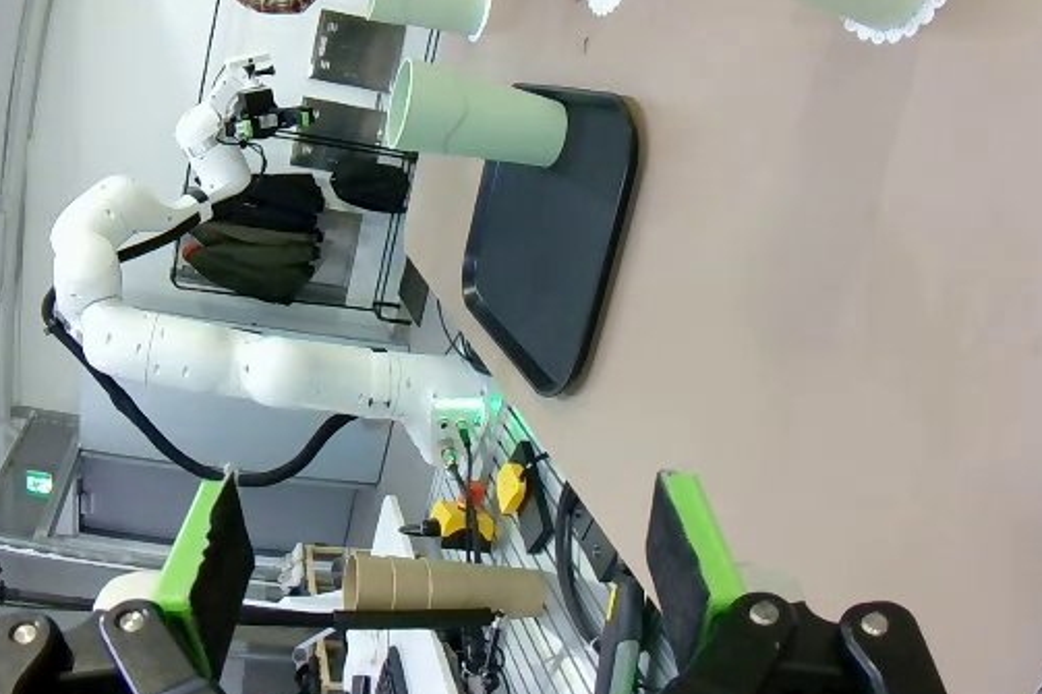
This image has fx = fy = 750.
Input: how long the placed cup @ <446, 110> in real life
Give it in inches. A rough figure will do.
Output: 7
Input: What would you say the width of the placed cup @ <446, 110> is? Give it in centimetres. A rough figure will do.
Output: 7
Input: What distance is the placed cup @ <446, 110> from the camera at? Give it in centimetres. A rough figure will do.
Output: 65
